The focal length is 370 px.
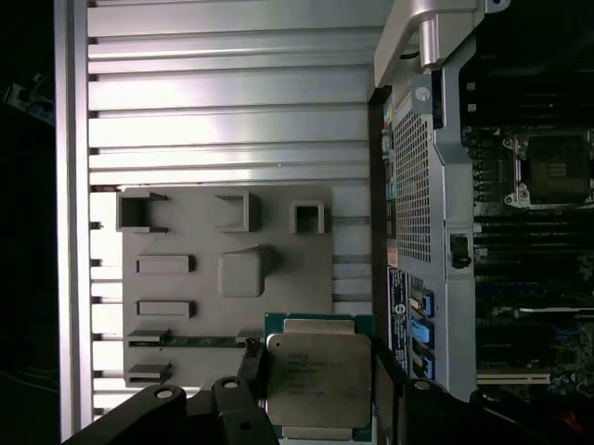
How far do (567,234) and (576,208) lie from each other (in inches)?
1.05

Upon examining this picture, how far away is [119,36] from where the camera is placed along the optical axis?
0.391m

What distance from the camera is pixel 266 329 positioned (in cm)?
15.3

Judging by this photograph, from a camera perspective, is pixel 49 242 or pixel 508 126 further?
pixel 49 242

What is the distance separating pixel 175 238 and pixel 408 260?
0.232 meters

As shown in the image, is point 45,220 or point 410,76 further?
point 45,220

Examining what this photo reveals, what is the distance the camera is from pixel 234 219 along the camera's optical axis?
14.85 inches

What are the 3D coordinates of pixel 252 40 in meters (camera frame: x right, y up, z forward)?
(-0.044, 0.199, 0.383)

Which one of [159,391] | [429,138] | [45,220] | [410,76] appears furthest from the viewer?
[45,220]

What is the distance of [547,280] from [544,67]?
0.661 ft

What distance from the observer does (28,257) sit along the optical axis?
4.021ft

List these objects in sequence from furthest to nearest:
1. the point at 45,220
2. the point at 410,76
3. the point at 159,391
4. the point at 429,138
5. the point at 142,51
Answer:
the point at 45,220 > the point at 142,51 > the point at 410,76 > the point at 429,138 > the point at 159,391

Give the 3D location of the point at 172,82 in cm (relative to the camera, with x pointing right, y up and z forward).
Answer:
(-13.0, 15.7, 38.8)

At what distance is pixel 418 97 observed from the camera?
22.4 cm

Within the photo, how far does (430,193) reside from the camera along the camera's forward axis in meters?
0.232

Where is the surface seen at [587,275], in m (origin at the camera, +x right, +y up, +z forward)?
(0.283, -0.045, 0.352)

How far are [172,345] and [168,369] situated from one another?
0.121ft

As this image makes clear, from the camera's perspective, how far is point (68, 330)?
0.390 metres

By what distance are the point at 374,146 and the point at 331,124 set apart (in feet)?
0.172

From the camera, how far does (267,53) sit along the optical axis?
1.255ft

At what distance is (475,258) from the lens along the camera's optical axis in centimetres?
35.2

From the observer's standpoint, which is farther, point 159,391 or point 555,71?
point 555,71

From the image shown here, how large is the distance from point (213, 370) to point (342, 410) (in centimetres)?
26.3
